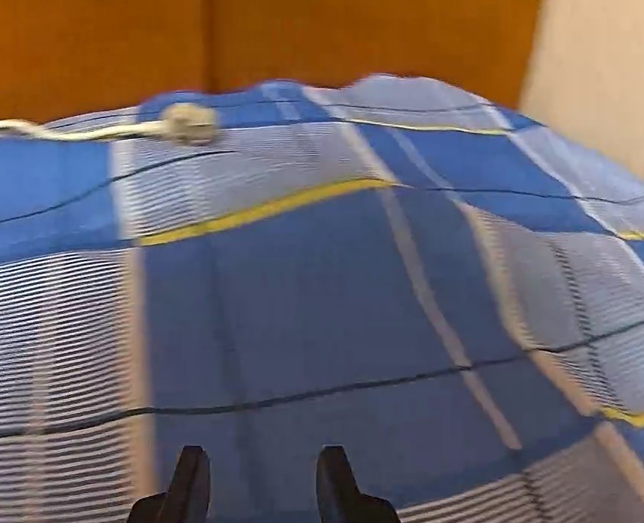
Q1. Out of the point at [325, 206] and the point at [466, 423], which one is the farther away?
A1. point at [325, 206]

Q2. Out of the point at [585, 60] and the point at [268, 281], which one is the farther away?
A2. point at [585, 60]

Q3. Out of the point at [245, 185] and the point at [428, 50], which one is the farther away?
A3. point at [428, 50]

